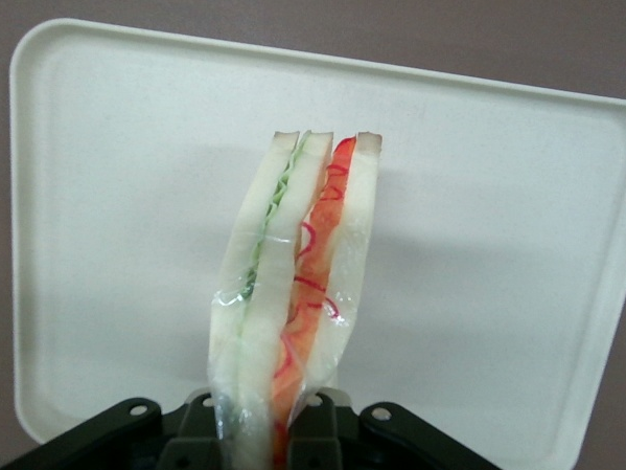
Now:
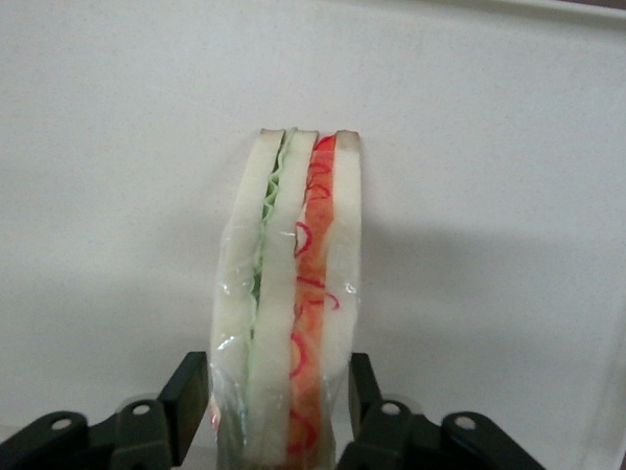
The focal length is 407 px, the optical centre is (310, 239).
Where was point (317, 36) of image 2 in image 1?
[344, 107]
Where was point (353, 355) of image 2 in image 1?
on the gripper
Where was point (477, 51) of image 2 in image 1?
[466, 118]
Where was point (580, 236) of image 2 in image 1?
[548, 257]
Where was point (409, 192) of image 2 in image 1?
[415, 225]
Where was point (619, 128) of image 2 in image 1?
[574, 175]
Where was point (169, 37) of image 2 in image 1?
[229, 108]
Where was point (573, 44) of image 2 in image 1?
[538, 113]
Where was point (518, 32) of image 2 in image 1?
[497, 104]
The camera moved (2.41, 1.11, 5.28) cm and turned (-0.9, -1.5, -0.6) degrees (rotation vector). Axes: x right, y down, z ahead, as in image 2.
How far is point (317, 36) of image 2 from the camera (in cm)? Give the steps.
Match in image 1: (344, 107)
Lens distortion: small
Without the rotation = (344, 107) rotated by (0.9, 1.5, 0.6) degrees = (356, 100)
Shift in y = 100 - 36 = 64 px
Pixels from centre = 100 - 239 = -139 px
Depth = (focal length * move down - pixels from centre * move ahead) / shift = (407 * 1.11 - (-139) * 5.28) / 64 = (451.77 - (-733.92)) / 64 = 1185.69 / 64 = 18.5 cm
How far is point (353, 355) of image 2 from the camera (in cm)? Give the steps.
Match in image 1: it moves with the camera, so can't triangulate
Estimated depth: about 14.9 cm
